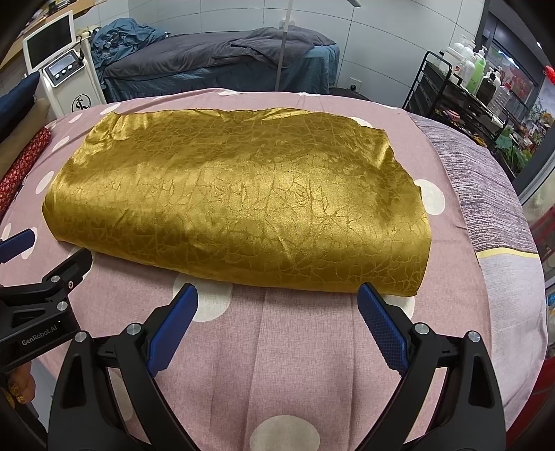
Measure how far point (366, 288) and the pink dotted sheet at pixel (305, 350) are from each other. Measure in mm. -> 127 mm
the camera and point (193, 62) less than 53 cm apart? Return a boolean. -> False
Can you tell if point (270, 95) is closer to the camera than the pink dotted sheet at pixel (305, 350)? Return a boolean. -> False
